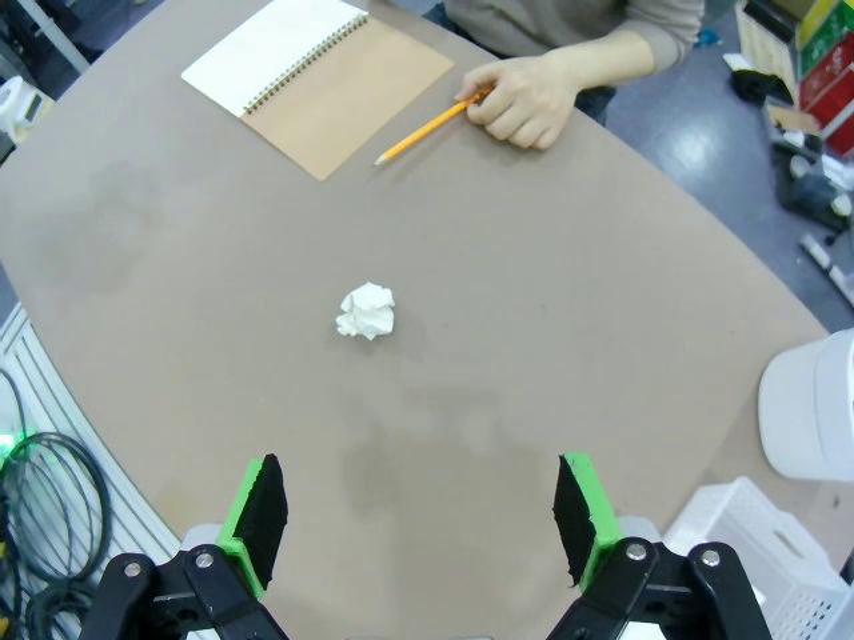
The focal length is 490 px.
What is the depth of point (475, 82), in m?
0.448
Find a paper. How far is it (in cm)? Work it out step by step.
Position in the image: (368, 314)
Edge pixels: (364, 335), (367, 283)
Span in pixels = sqrt((367 - 364)^2 + (335 - 283)^2) = 52 px
Actual span: about 4.4 cm
Depth = focal length * actual span / span in pixels = 490 * 4.4 / 52 = 41.5 cm
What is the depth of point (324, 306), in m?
0.435
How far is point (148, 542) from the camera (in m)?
0.523
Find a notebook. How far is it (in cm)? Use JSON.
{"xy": [312, 72], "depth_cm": 49.5}
